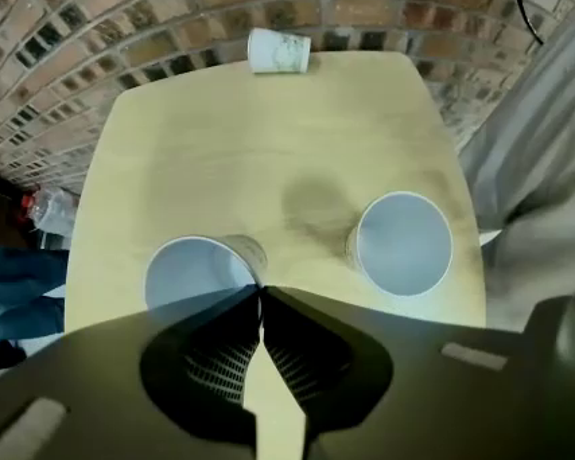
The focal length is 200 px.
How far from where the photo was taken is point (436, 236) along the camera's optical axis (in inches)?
5.68

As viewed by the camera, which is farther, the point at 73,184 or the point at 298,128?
the point at 73,184

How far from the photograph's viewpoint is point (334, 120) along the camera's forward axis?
248 millimetres

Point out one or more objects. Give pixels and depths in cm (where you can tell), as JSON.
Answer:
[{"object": "white paper cup", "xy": [190, 272]}, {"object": "wooden table", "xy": [226, 163], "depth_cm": 24.5}]

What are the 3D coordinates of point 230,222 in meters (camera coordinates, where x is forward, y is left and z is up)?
(0.232, 0.066, 0.008)

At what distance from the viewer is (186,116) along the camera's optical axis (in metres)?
0.26

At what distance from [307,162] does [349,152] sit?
0.05 meters

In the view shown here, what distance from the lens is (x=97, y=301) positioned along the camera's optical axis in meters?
0.22

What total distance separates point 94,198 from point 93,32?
29.9 centimetres

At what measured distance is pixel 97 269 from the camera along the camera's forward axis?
22.9cm

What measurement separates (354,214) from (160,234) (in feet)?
0.78

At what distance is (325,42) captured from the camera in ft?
0.85

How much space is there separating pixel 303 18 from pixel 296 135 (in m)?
0.20

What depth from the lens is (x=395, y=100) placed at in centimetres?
24.9

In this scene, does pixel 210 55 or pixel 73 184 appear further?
pixel 73 184

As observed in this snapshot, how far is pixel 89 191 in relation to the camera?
0.25m

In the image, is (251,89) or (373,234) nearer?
(373,234)

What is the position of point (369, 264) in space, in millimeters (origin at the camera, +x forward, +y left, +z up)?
(210, -84, -37)
